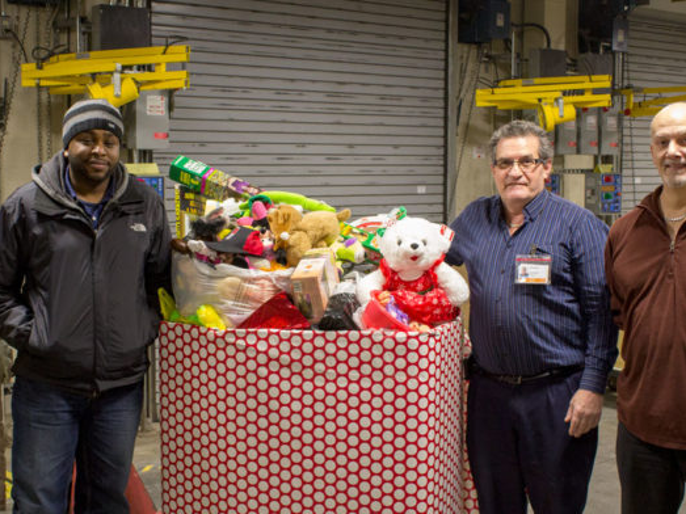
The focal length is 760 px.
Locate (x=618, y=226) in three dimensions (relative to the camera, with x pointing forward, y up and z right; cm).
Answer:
(242, 10, 86)

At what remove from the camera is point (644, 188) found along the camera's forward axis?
908 centimetres

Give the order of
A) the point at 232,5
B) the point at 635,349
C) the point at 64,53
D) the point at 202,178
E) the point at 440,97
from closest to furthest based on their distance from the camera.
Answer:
the point at 635,349 < the point at 202,178 < the point at 64,53 < the point at 232,5 < the point at 440,97

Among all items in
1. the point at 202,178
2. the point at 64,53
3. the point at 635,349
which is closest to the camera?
the point at 635,349

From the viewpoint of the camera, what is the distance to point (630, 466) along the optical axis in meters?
2.32

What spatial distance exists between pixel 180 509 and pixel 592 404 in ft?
4.59

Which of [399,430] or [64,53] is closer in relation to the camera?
[399,430]

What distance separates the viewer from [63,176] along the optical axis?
8.20 feet

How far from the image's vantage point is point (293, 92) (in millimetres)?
6249

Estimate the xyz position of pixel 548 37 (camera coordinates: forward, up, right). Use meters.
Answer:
(7.45, 2.13, 1.99)

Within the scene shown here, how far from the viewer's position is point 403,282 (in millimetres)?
2512

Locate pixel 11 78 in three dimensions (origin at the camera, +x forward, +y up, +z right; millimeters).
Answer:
(4840, 1166, -2160)

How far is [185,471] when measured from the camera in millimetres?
2521

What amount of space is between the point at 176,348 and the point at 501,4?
225 inches

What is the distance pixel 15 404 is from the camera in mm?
2491

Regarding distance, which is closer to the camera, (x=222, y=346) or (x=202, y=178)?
(x=222, y=346)

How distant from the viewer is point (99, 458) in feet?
8.32

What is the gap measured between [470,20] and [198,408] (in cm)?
574

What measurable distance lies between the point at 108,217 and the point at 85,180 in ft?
0.48

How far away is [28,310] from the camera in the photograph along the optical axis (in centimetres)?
245

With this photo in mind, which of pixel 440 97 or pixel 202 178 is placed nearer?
pixel 202 178

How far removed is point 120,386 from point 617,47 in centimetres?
692

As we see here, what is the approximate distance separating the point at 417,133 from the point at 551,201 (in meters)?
4.67
